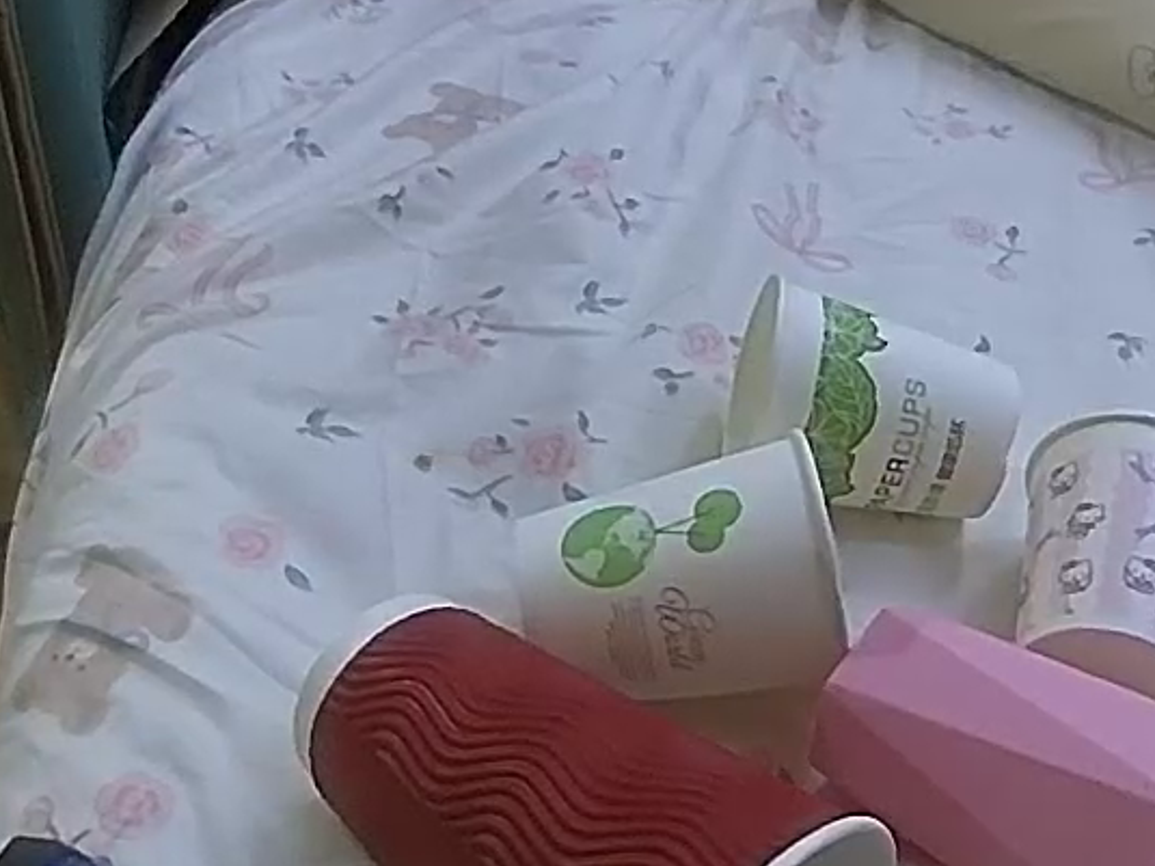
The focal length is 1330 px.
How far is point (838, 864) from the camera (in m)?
0.268
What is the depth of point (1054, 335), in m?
0.509
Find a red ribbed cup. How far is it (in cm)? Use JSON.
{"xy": [553, 828], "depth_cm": 25.4}
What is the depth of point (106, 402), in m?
0.422
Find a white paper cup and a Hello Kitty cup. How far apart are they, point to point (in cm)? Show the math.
White paper cup: at (685, 584), depth ≈ 33.0 cm
Hello Kitty cup: at (1140, 506), depth ≈ 35.0 cm
Gap across the image ≈ 12.6 cm
Depth gap = 35.0 − 33.0 = 2.0 cm
Total distance = √(gap across the image² + depth gap²) = √(12.6² + 2.0²) = 12.8 cm
